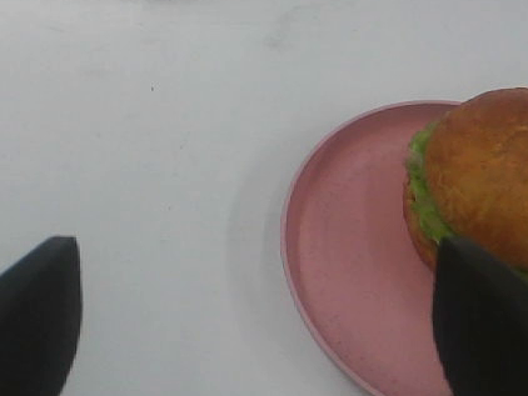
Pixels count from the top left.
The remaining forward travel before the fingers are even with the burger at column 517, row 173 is 17.1 cm.
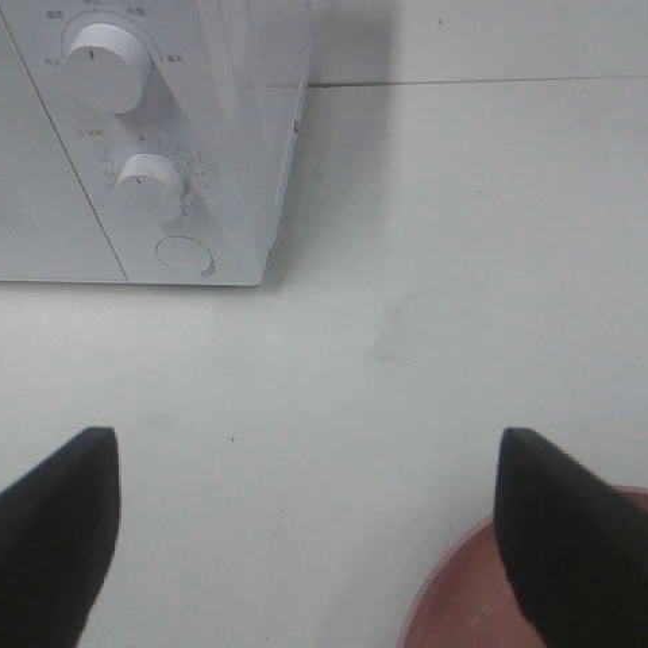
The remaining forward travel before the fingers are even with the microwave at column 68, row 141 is 26.9 cm.
